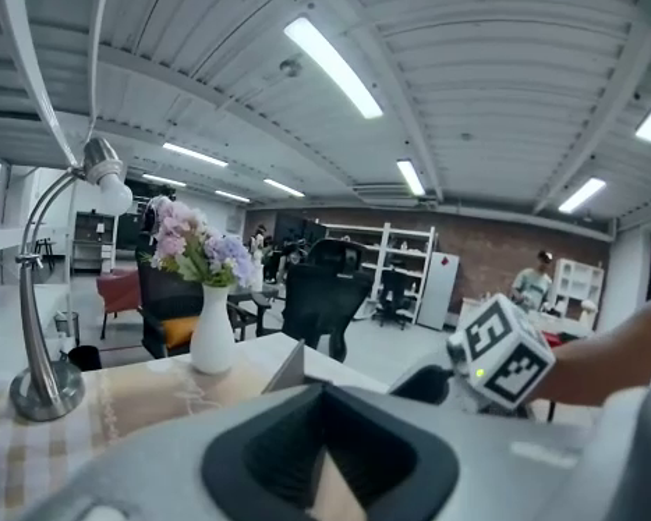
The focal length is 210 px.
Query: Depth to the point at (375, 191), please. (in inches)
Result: About 180.8 inches.
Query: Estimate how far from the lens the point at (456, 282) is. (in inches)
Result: Roughly 160.7 inches from the viewpoint.
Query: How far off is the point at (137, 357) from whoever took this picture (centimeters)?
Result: The depth is 128.6 centimeters.
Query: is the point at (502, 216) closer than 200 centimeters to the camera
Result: no
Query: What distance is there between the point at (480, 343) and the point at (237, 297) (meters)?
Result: It's about 1.544 meters.
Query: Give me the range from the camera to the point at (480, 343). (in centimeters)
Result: I'd estimate 16.8 centimeters.
